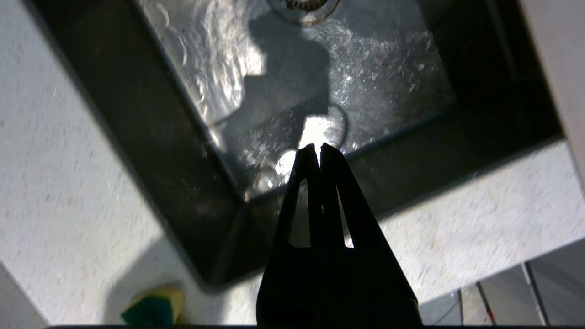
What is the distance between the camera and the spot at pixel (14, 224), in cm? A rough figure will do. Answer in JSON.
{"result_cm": 28}
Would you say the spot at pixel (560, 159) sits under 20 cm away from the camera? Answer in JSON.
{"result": false}
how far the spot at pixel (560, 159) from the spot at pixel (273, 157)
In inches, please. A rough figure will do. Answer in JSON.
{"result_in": 14}
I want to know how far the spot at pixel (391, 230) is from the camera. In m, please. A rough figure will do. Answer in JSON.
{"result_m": 0.27}
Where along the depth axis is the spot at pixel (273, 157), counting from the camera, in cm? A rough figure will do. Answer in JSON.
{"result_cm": 48}
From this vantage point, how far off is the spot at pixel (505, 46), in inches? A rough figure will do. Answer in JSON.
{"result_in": 17}
